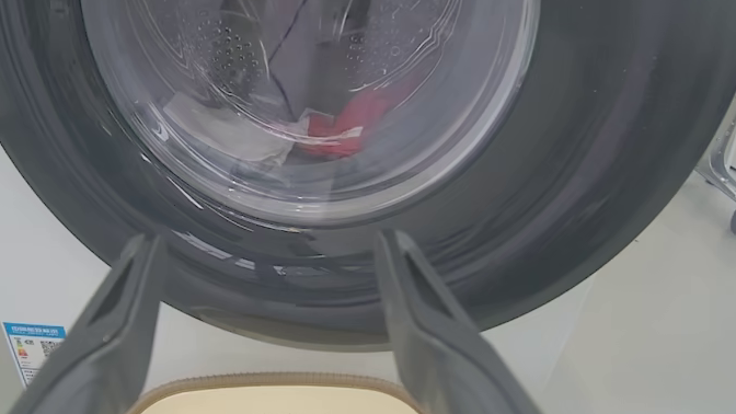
<question>Pick the farther one: the spot at pixel (x=15, y=3) or the spot at pixel (x=575, y=298).</question>
<answer>The spot at pixel (x=575, y=298)</answer>
<question>Pick the farther one: the spot at pixel (x=567, y=397) or the spot at pixel (x=384, y=167).</question>
<answer>The spot at pixel (x=567, y=397)</answer>
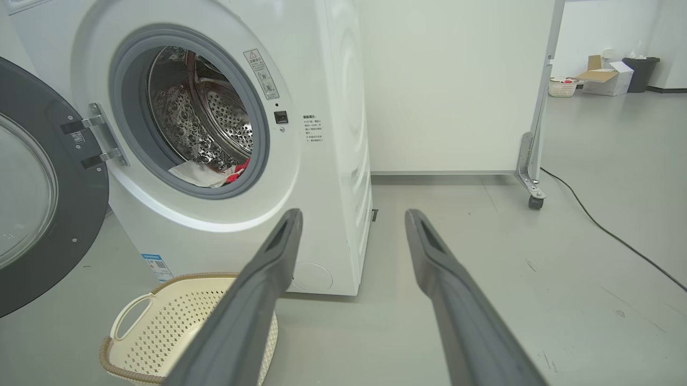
<question>Pick the farther one: the spot at pixel (x=402, y=184) or the spot at pixel (x=293, y=173).</question>
<answer>The spot at pixel (x=402, y=184)</answer>
<question>Pick the farther one: the spot at pixel (x=201, y=185) or the spot at pixel (x=535, y=76).</question>
<answer>The spot at pixel (x=535, y=76)</answer>
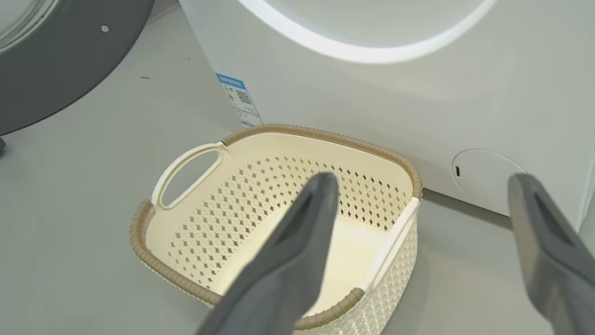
<question>Pick the farther one: the basket at (x=238, y=235) or the spot at pixel (x=566, y=20).</question>
<answer>The basket at (x=238, y=235)</answer>
<question>Pick the farther one: the spot at pixel (x=27, y=80) or the spot at pixel (x=324, y=94).</question>
<answer>The spot at pixel (x=324, y=94)</answer>
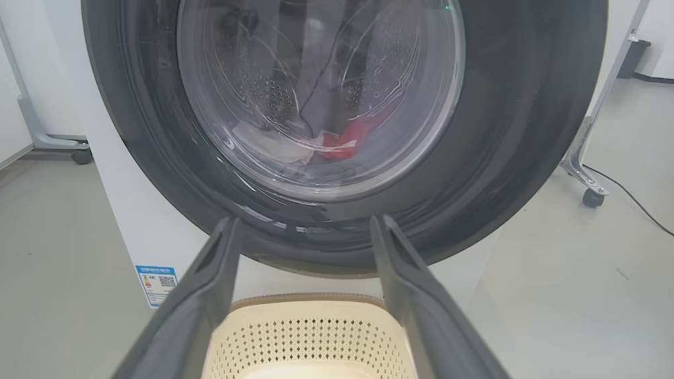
<question>Pick the farther one: the spot at pixel (x=656, y=226) or the spot at pixel (x=668, y=376).</question>
<answer>The spot at pixel (x=656, y=226)</answer>
<question>Pick the farther one: the clothes at (x=351, y=137) or the spot at pixel (x=44, y=172).</question>
<answer>The spot at pixel (x=44, y=172)</answer>
